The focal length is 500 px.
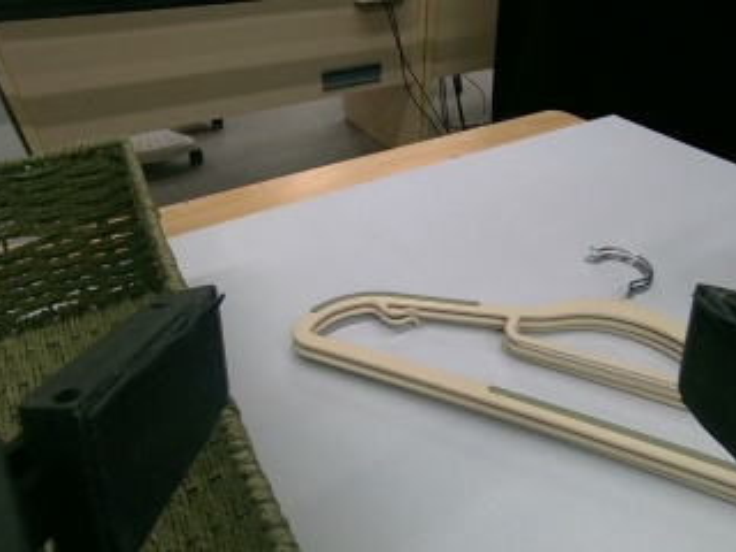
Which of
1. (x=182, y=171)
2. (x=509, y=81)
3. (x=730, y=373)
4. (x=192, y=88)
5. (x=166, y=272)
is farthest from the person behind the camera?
(x=182, y=171)

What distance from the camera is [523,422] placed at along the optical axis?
287mm

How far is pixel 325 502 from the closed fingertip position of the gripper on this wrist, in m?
0.186

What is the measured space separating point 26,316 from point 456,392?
29.7 cm

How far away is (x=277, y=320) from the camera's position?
36.7 cm

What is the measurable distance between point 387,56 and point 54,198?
149.7 centimetres

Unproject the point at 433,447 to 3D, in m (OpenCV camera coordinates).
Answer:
(0.038, 0.097, 0.281)

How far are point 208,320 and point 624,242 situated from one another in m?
0.438

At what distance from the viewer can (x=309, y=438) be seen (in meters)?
0.288

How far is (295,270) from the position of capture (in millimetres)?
415

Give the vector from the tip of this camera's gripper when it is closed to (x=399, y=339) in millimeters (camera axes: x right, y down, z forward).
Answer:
(5, 37, 238)

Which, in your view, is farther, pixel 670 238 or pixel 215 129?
pixel 215 129

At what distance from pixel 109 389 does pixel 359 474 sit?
228mm

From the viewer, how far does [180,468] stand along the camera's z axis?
0.078 metres

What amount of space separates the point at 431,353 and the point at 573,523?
0.134m

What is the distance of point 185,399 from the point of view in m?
0.079

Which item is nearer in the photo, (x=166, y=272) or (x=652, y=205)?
(x=166, y=272)

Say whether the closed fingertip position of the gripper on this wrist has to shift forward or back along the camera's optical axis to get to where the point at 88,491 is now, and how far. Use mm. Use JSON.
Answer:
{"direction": "back", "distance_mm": 52}

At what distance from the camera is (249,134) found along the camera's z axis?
85.64 inches

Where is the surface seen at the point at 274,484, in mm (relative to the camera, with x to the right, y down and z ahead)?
(-49, 110, 267)

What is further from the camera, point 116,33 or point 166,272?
point 116,33

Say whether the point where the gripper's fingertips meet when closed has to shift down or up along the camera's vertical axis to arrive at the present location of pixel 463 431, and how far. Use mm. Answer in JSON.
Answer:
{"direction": "down", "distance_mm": 83}

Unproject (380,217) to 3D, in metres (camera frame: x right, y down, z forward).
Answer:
(0.013, -0.056, 0.478)

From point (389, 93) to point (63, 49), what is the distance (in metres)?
1.080

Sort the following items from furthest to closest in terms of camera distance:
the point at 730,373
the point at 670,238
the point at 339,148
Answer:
1. the point at 339,148
2. the point at 670,238
3. the point at 730,373

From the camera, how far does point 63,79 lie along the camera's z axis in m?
1.253

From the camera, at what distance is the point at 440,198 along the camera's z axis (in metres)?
0.505
